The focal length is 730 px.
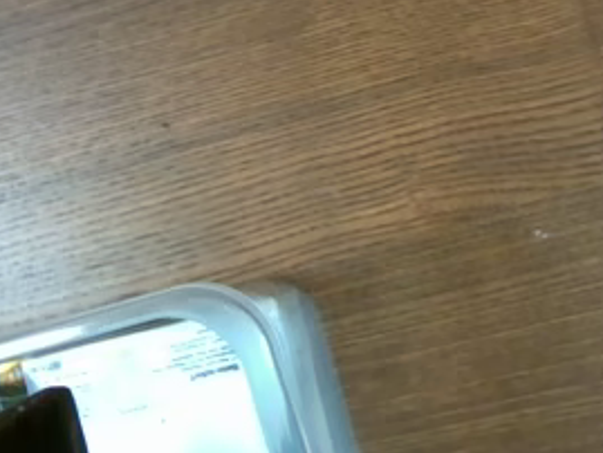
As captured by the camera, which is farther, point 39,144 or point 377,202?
point 39,144

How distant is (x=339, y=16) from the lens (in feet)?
0.858

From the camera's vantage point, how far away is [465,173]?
0.254 m

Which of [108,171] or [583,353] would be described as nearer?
[583,353]

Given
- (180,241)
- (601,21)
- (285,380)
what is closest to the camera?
(285,380)

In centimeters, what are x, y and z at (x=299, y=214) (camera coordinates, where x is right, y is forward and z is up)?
(0.0, 26.8, 0.5)

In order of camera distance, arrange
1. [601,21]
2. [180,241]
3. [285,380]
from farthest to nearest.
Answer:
[180,241], [601,21], [285,380]

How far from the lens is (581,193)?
24.5cm

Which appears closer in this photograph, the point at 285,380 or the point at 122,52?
the point at 285,380

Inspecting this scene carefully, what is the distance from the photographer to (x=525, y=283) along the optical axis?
0.251m

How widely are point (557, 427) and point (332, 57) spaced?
154 millimetres

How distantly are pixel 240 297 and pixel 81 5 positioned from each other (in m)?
0.160

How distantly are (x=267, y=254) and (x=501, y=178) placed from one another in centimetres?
8.8

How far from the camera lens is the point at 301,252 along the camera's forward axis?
0.269 metres

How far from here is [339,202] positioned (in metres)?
0.265

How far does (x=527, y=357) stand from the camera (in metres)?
0.252

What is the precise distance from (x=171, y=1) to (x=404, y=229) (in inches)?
4.72

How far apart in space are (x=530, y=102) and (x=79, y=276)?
6.89 inches

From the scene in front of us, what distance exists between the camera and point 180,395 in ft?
0.759

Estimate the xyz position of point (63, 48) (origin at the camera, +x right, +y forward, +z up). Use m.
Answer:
(-0.085, 0.285, 0.066)

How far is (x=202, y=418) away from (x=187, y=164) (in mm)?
92

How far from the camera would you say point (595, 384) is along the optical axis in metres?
0.248

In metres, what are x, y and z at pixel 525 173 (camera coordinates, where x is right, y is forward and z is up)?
(0.080, 0.249, 0.018)
